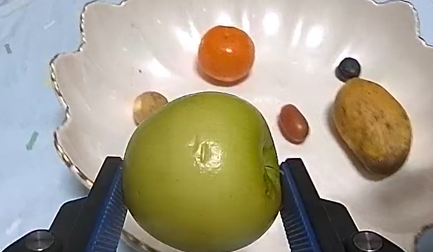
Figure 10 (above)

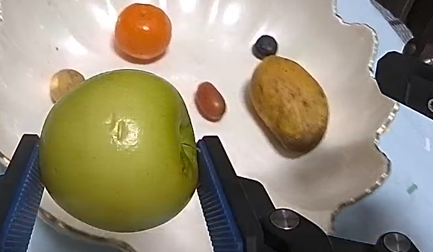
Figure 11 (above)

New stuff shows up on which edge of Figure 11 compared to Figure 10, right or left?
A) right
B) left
A
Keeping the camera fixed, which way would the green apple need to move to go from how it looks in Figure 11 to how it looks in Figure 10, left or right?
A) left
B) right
B
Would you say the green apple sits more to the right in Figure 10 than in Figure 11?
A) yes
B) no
A
